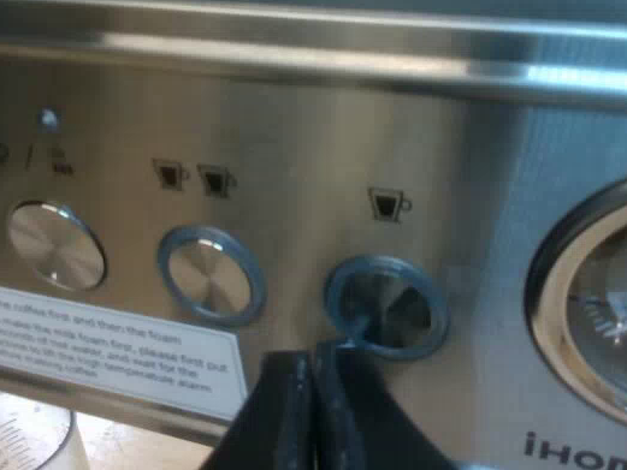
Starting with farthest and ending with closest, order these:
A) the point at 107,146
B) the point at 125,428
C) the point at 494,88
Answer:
the point at 125,428, the point at 107,146, the point at 494,88

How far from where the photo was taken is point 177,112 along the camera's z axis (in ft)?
0.351

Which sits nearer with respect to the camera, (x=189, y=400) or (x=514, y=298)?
(x=514, y=298)

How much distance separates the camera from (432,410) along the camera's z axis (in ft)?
0.412

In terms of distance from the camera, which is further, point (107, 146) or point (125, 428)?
point (125, 428)

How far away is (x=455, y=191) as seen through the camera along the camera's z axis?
0.329 ft

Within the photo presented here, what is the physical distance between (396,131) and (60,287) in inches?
2.96

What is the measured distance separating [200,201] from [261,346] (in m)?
0.031

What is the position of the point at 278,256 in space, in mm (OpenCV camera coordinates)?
(-6, 3, 117)

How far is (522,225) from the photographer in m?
0.100

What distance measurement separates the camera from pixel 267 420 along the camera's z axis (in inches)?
3.62

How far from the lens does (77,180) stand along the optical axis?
0.398 ft

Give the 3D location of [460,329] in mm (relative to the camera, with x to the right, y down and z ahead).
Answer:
(23, 15, 114)

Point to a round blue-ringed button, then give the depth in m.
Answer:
(385,307), 0.116 m

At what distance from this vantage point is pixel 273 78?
3.90 inches

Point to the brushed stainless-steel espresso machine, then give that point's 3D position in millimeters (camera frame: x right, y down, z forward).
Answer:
(478, 172), at (22, -8, 97)

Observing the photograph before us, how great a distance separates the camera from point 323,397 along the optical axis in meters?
0.101

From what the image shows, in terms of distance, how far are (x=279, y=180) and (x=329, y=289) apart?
20 mm

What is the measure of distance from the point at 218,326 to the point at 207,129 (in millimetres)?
40
